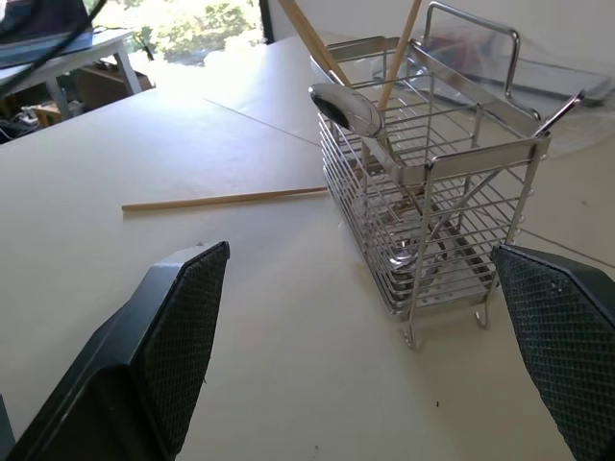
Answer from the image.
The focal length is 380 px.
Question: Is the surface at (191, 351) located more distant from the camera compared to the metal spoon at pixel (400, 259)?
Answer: Nope.

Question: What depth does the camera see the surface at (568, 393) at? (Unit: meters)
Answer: Depth: 0.071 meters.

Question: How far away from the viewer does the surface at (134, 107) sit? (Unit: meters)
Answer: About 0.684 meters.

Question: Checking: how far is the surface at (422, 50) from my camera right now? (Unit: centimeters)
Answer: 29.4 centimeters or so.

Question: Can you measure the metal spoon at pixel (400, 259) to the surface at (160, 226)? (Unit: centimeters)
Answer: roughly 25.8 centimeters

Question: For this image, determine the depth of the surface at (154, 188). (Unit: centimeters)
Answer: Roughly 46.4 centimeters.

